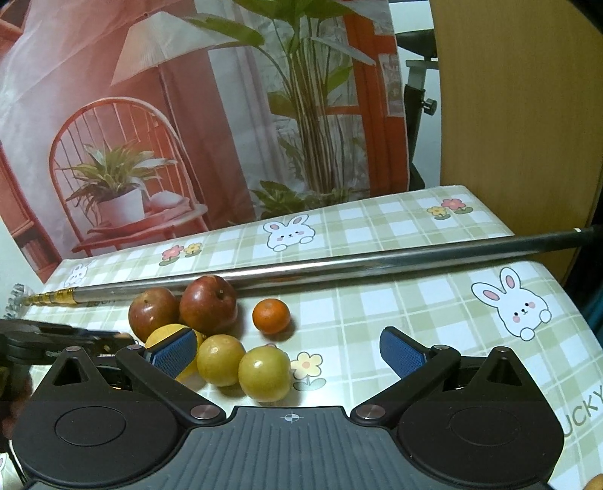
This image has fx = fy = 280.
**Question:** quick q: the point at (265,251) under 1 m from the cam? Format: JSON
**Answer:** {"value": true}

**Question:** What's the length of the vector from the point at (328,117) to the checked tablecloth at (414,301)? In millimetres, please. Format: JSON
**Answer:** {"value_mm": 434}

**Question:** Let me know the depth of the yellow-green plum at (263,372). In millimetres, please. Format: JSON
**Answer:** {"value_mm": 206}

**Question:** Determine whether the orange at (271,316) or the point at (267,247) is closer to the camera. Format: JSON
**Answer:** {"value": "orange at (271,316)"}

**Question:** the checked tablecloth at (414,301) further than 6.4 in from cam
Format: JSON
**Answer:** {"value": true}

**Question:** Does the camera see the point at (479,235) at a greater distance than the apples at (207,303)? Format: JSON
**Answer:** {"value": true}

